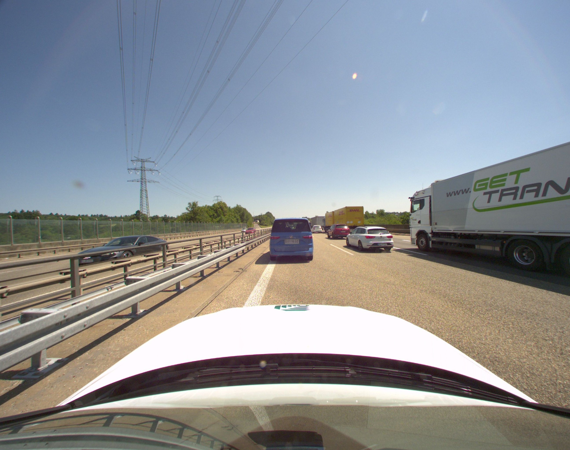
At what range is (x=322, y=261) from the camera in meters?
8.90

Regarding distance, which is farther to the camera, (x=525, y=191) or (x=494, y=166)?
(x=494, y=166)

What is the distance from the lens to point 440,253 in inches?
416

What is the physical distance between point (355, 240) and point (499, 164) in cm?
736

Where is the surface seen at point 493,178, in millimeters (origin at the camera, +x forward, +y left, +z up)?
(7781, -7466, 1640)

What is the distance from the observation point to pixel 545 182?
6.21 m

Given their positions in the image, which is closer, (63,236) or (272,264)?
(272,264)

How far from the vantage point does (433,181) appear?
10928 mm

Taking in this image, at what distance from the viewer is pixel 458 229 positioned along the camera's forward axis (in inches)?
370

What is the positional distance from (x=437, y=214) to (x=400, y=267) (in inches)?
201

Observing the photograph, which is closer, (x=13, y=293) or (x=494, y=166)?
(x=13, y=293)

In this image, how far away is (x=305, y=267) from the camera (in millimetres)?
7707

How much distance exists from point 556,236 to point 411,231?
21.4ft

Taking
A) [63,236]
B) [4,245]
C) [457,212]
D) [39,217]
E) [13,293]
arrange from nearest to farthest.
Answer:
[13,293]
[457,212]
[4,245]
[39,217]
[63,236]

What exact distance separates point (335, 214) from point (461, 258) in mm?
26952

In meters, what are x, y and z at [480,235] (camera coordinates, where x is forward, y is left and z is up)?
(9.25, -8.31, -0.51)

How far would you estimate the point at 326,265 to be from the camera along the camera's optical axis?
7.95 m

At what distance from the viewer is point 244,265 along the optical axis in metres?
7.81

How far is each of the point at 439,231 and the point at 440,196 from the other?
1689mm

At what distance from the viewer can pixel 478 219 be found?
8378 mm

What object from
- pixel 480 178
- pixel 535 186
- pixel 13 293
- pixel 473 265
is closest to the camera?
pixel 13 293

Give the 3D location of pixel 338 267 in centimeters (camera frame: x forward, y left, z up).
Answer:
(756, -175, -153)

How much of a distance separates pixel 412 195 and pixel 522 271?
7122 millimetres
